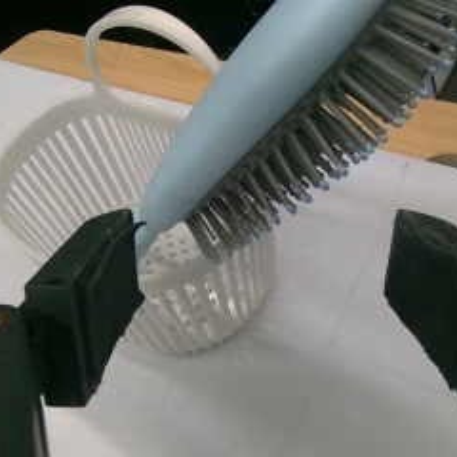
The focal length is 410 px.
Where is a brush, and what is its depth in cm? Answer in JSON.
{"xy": [320, 80], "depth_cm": 8.9}
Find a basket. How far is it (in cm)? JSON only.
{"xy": [71, 172], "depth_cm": 24.2}
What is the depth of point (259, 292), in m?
0.219
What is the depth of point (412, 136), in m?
0.329
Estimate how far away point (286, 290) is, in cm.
24.0
